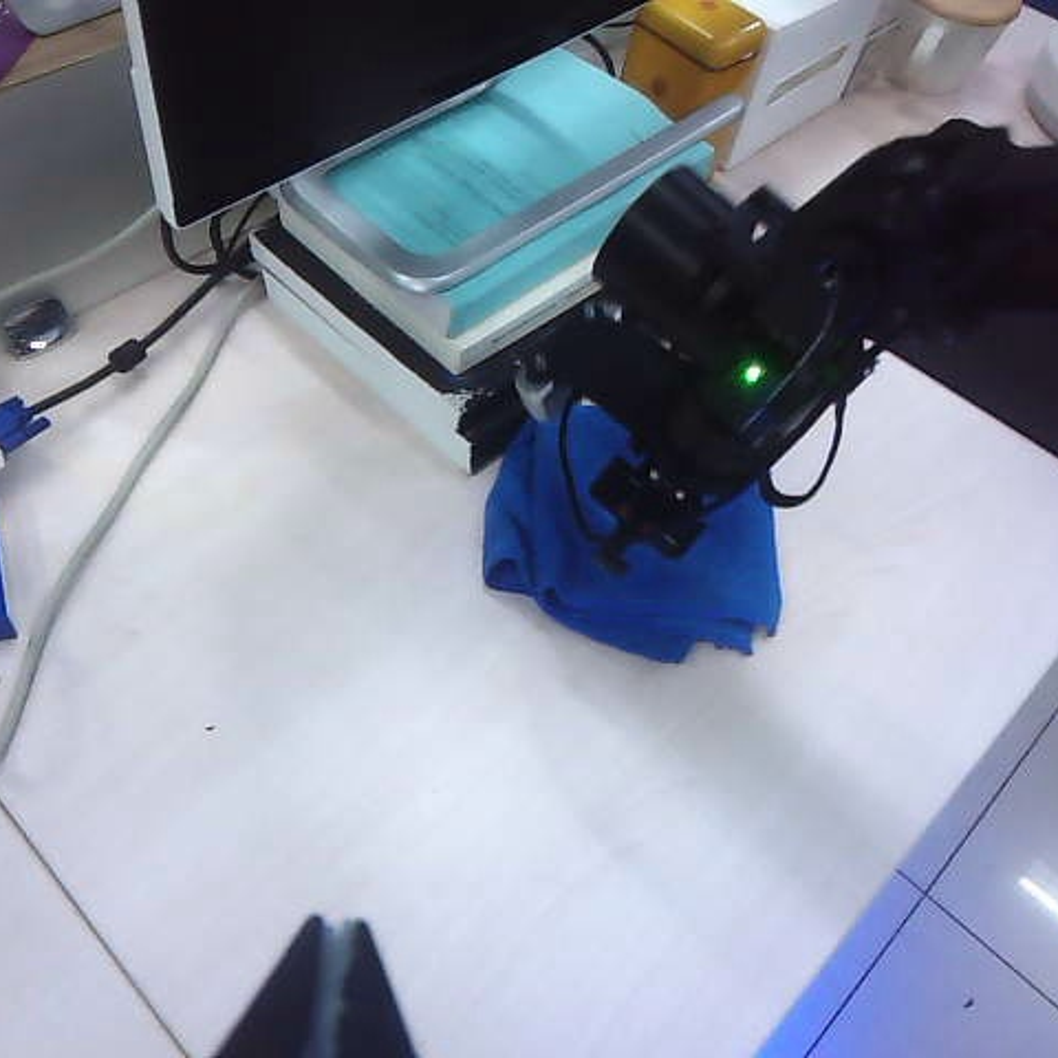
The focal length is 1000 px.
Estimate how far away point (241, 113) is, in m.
0.462
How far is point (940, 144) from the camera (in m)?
0.360
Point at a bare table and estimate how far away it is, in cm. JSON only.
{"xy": [373, 730], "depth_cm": 53.4}
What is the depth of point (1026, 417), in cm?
69.7
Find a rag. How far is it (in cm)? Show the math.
Location: (657, 598)
Endpoints: (498, 474), (779, 618)
Span in the image = √((779 − 498)² + (618 − 474)²) = 316 px
Actual span ≈ 18.6 cm
Depth = focal length × actual span / span in the image = 1000 × 18.6 / 316 = 58.9 cm
